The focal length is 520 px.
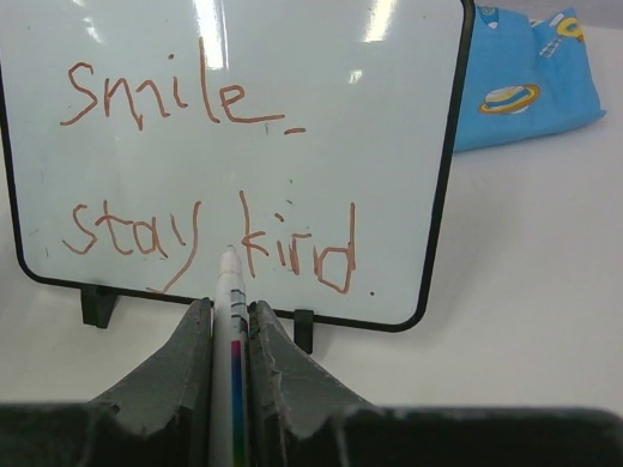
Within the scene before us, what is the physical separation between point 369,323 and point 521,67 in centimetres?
31.6

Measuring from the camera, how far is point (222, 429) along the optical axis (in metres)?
0.099

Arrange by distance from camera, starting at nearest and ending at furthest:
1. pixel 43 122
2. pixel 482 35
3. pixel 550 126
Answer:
pixel 43 122, pixel 550 126, pixel 482 35

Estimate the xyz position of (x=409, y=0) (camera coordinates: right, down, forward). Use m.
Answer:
(0.050, -0.123, 0.287)

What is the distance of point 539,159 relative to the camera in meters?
0.486

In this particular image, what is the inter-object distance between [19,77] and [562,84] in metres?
0.459

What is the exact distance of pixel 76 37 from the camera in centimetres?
31.1

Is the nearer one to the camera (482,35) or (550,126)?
(550,126)

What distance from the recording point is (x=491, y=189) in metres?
0.464

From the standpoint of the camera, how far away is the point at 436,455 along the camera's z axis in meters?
0.033

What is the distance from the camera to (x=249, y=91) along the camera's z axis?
31.0cm

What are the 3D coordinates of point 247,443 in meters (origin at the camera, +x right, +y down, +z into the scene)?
(-0.012, 0.040, 0.096)

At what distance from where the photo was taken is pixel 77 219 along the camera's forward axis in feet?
1.145

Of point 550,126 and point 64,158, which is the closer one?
point 64,158

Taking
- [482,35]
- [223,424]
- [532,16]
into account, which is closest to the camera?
[223,424]

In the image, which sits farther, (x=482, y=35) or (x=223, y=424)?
(x=482, y=35)

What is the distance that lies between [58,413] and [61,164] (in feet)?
1.141

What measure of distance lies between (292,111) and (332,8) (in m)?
0.059

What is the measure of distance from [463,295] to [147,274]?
231mm

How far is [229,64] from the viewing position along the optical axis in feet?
1.006

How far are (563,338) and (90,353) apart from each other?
13.14 inches

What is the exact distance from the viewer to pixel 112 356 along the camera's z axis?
0.357 metres

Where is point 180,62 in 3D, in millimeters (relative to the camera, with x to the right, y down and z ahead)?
(-80, -104, 309)
